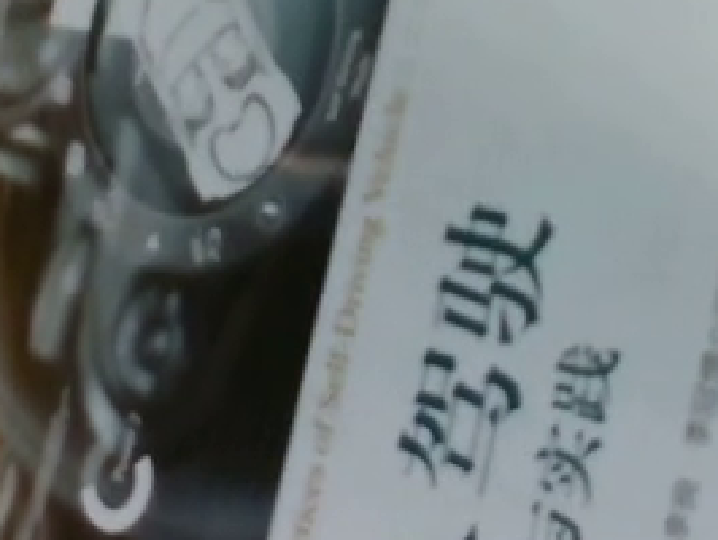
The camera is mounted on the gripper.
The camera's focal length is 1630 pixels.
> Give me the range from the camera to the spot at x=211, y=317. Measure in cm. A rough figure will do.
23
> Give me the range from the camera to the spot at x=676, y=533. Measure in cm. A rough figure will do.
17
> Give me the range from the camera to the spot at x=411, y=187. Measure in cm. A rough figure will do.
20
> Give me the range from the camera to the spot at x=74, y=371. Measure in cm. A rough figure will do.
24
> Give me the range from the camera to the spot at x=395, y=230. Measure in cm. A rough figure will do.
20
